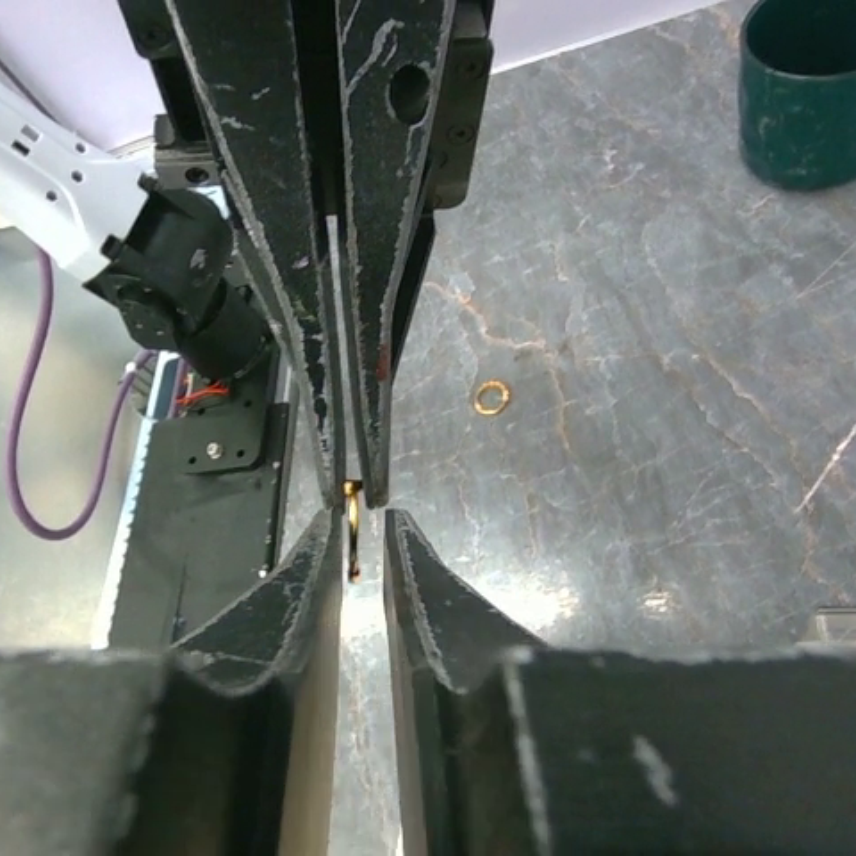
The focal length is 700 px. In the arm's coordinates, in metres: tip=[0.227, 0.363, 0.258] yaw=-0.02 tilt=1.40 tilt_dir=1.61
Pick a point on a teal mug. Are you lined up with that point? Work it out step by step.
Teal mug: at (849, 79)
Spot straight below the gripper: (364, 526)
Error right in the picture ≈ 0.204 m
Error up in the picture ≈ 0.268 m
Picture right, in the arm's axes = (cos(yaw), sin(yaw)) = (cos(-0.02), sin(-0.02)) = (1.000, -0.020)
Picture up, in the arm's axes = (-sin(yaw), cos(yaw)) = (0.020, 1.000)
Move = error right · picture right + error up · picture up = 0.204 · (1.000, -0.020) + 0.268 · (0.020, 1.000) = (0.209, 0.264) m
Goal = tip + move = (0.227, 0.363) + (0.209, 0.264) = (0.436, 0.627) m
Length of the move = √(0.209² + 0.264²) = 0.337 m
Lined up (within 0.02 m)? 0.337 ≥ 0.02, so no
